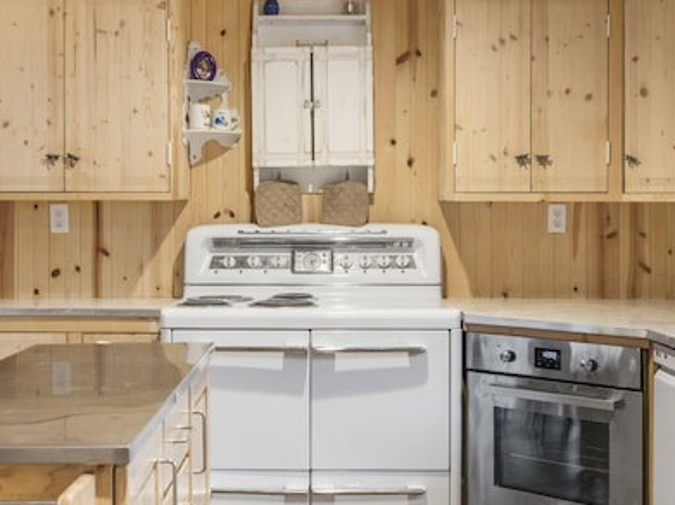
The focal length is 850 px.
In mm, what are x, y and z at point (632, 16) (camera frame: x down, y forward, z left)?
(-875, 3159, -1090)

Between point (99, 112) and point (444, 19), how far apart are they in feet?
4.50

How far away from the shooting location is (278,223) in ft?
11.5

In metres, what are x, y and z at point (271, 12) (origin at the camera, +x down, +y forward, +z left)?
(-1.00, 3.51, 0.27)

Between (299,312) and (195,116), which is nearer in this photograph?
(299,312)

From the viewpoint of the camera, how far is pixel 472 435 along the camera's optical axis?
2.88 metres

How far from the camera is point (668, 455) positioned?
7.74ft

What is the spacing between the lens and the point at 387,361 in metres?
2.90

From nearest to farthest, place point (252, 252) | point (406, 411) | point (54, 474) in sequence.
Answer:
1. point (54, 474)
2. point (406, 411)
3. point (252, 252)

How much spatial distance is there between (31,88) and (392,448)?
1.89 metres

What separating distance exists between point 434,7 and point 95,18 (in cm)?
138

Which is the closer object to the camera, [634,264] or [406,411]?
[406,411]

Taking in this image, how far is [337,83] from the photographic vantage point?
352 cm

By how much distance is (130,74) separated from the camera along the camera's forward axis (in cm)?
321

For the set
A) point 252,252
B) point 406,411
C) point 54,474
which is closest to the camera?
point 54,474

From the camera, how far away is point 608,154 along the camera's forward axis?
3202 mm

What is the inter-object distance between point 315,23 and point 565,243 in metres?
1.39

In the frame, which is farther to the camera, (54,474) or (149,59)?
(149,59)

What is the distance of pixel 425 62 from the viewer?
11.7ft

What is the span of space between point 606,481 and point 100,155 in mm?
2105

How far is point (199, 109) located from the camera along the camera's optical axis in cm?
349

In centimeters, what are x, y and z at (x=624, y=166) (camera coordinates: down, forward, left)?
(-32, 319, -106)

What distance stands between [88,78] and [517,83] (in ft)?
5.33
